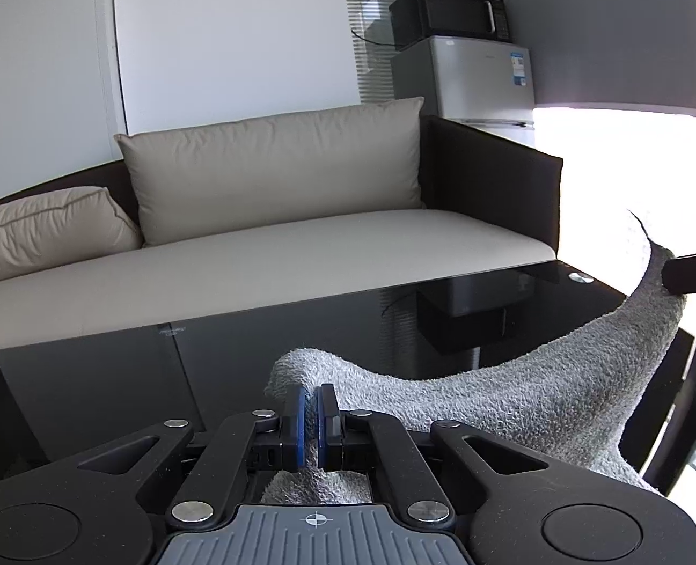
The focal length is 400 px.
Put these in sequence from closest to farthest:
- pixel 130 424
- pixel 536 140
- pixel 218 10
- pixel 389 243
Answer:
pixel 130 424 < pixel 389 243 < pixel 218 10 < pixel 536 140

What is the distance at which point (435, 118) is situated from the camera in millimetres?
1277

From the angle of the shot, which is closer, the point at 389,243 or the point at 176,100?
the point at 389,243

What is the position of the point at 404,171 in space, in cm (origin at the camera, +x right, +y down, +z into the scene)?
(18.4, -35.3, 124.2)

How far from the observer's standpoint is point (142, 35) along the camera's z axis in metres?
1.19

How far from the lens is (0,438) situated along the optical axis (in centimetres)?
27.6

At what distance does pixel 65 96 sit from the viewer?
116.6 cm

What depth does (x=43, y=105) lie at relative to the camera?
1147 mm

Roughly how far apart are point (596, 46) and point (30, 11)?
2.16m

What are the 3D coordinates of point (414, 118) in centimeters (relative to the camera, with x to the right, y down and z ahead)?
(21.8, -52.4, 120.2)

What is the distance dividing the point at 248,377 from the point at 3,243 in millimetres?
1173

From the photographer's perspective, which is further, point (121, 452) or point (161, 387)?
point (161, 387)

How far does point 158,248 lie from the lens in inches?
41.93

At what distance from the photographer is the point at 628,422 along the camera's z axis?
24.5cm

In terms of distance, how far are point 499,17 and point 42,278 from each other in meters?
1.91

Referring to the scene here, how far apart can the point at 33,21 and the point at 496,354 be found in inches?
76.91

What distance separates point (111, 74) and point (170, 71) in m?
0.24

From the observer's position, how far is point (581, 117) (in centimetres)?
116.4

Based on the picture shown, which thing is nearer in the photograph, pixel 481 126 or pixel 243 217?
pixel 243 217

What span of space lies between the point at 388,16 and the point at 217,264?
1.50 metres

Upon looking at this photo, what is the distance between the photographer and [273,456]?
0.09 meters

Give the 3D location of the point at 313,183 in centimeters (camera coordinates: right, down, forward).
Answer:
(-10.2, -29.8, 118.1)

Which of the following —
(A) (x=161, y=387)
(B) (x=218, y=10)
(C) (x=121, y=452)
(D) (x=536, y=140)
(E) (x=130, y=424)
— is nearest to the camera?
(C) (x=121, y=452)
